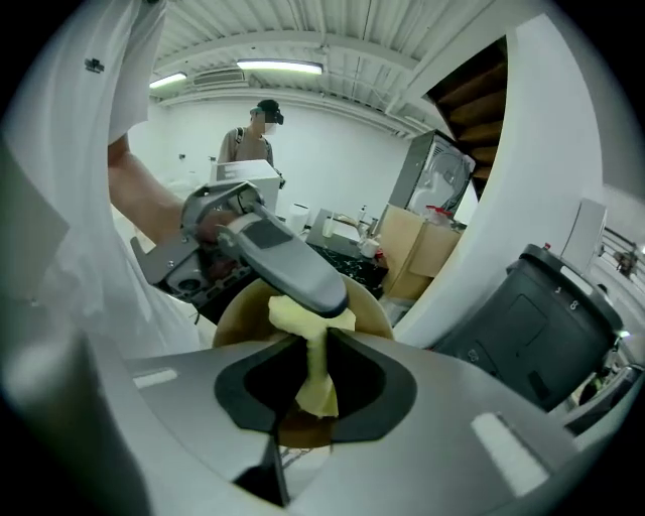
(1) Tell me the distance from the viewpoint to the yellow cloth at [308, 320].
Solution: approximately 10 centimetres
(2) Tell me the distance from the viewpoint to point [380, 149].
Solution: approximately 258 centimetres
(3) Tell me the distance from the viewpoint to point [293, 215].
Solution: approximately 281 centimetres
